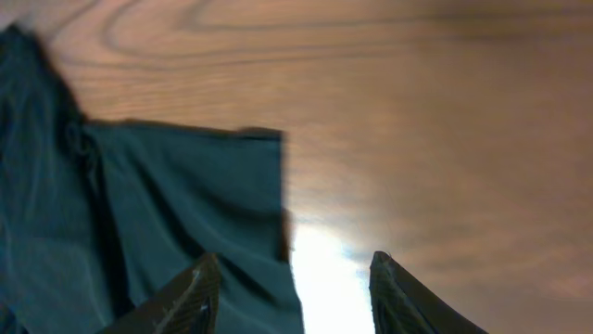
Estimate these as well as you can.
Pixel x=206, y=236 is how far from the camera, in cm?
31.2
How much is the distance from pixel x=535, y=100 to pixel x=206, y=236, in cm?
31.2
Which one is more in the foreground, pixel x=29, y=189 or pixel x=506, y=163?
pixel x=506, y=163
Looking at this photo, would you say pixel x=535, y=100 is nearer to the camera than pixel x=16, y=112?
Yes
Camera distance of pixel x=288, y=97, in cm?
27.8
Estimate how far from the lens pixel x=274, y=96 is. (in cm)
28.2
